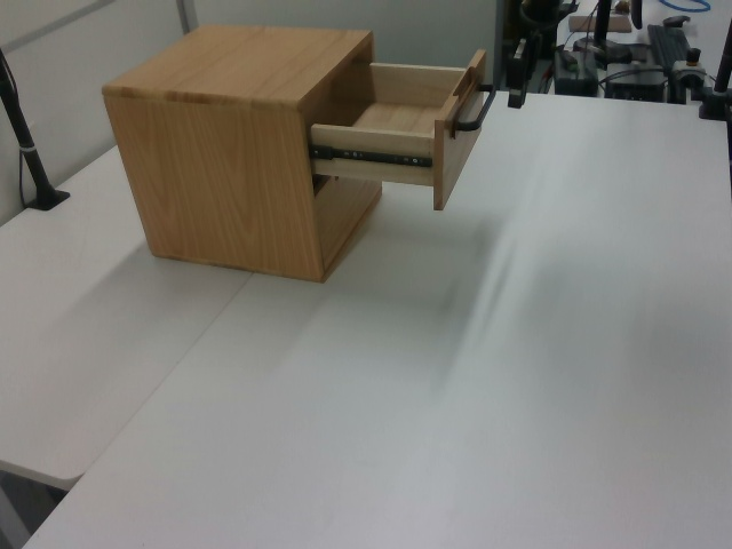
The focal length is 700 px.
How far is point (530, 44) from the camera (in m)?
1.01
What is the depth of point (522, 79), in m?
1.03
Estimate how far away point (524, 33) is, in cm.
100.8
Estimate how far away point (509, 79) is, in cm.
104.4
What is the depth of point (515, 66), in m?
1.02
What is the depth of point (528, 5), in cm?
98.5
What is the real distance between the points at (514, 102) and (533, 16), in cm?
13.6
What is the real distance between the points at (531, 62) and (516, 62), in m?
0.04
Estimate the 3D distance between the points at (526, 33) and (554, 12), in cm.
4.7
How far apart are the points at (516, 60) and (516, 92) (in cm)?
7.7
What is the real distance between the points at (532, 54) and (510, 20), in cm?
6.1
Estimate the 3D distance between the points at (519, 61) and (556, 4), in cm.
9.2
